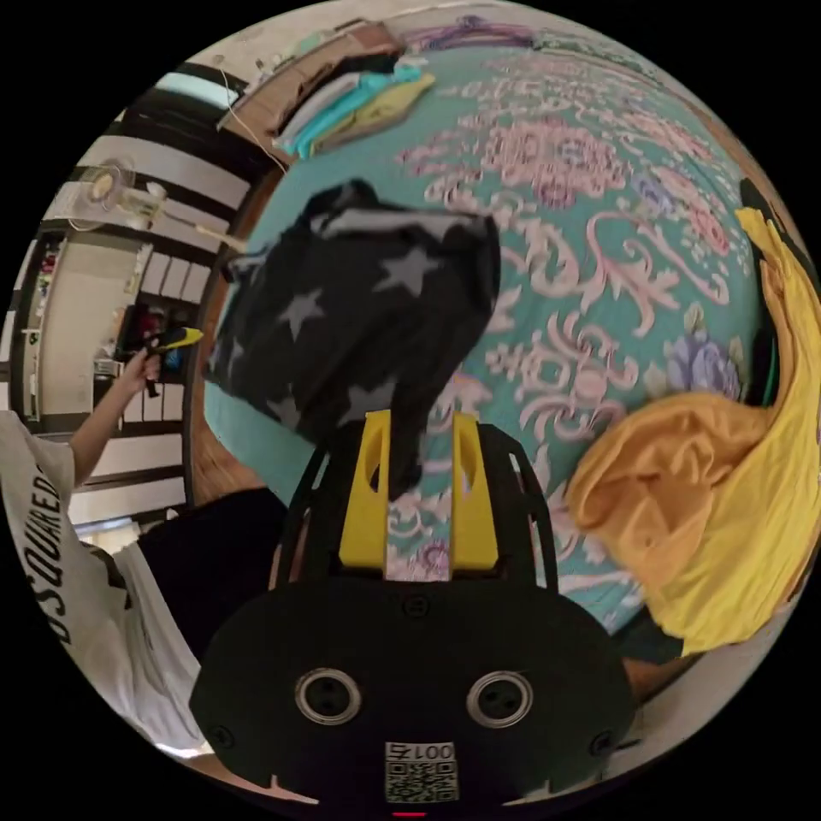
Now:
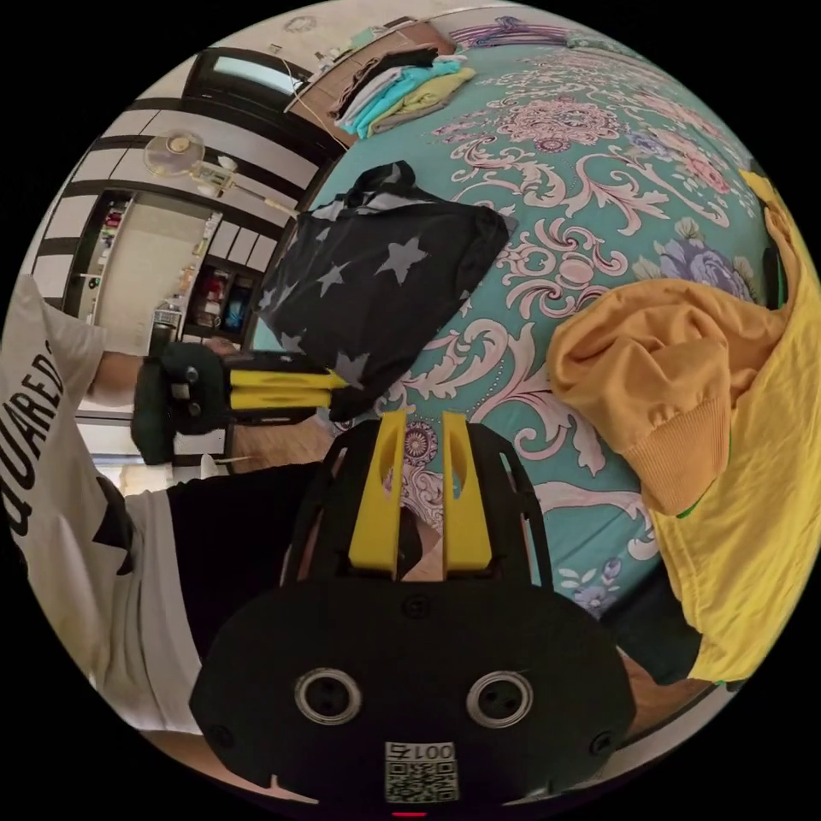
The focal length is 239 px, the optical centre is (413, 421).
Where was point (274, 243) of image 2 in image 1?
[207, 271]
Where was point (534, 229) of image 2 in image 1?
[547, 327]
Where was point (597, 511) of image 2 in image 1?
[598, 588]
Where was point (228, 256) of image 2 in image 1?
[161, 291]
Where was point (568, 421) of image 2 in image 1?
[577, 532]
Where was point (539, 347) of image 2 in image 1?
[555, 471]
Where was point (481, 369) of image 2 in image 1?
hidden
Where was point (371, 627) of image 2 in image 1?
on the gripper
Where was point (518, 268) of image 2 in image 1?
[531, 378]
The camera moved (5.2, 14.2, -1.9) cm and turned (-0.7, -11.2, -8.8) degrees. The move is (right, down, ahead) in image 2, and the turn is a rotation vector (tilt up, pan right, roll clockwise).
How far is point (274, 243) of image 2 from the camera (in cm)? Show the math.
Same point in image 1: (207, 271)
Lens distortion: too large to triangulate
Estimated depth ~ 198.9 cm
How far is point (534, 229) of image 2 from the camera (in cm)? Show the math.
Same point in image 1: (547, 327)
Lens distortion: too large to triangulate
Estimated depth ~ 19.8 cm
